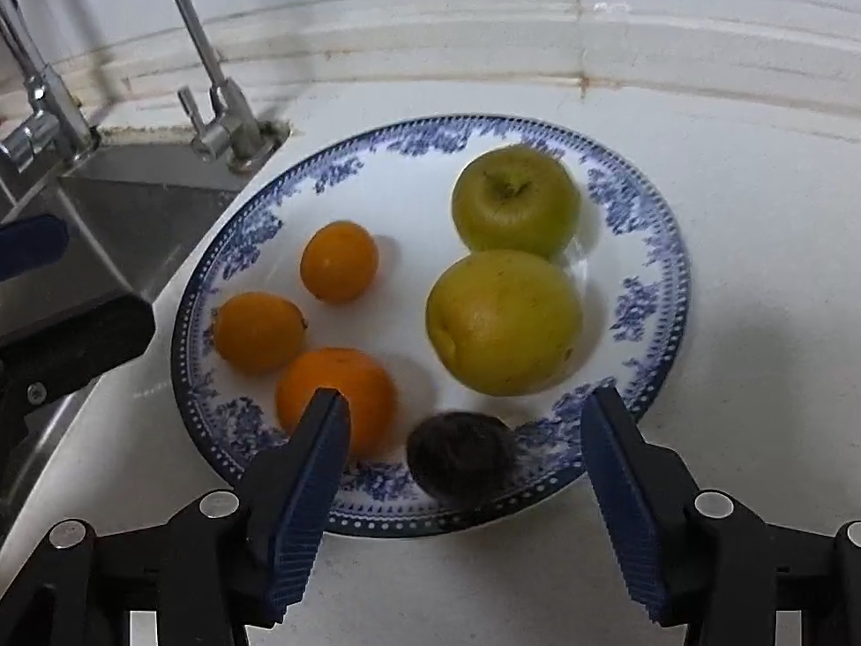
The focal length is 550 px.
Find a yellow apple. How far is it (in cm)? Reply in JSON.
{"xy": [502, 321], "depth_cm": 16.0}
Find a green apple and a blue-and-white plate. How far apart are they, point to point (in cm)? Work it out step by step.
Green apple: pixel (513, 201), depth ≈ 19.7 cm
Blue-and-white plate: pixel (660, 247), depth ≈ 20.8 cm
Difference across the image ≈ 6.2 cm
Depth difference = 20.8 - 19.7 = 1.1 cm
Total distance = √(difference across the image² + depth difference²) = √(6.2² + 1.1²) = 6.3 cm
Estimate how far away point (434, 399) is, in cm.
18.8
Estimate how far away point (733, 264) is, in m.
0.210
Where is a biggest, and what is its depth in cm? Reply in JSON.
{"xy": [369, 394], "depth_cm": 16.9}
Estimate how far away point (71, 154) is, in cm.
45.5
